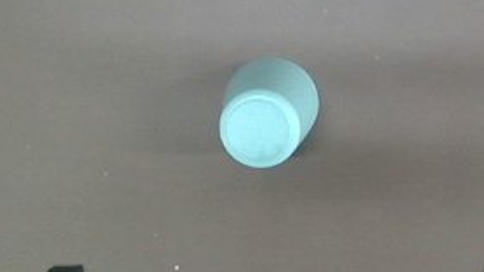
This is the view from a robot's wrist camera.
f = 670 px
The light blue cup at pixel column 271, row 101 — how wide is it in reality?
2.5 inches

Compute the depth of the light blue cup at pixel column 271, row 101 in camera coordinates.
18.2 inches

